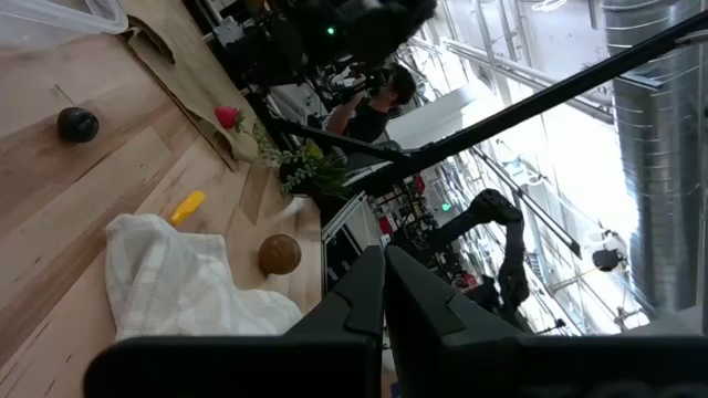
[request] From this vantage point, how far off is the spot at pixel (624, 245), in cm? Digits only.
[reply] 315.7
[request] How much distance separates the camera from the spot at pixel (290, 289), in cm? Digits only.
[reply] 50.5
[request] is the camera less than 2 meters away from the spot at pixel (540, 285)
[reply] no
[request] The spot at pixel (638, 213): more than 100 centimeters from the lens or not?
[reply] yes
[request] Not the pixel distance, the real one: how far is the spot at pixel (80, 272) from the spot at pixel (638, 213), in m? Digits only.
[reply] 3.212
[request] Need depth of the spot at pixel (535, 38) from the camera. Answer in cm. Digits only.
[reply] 337.8
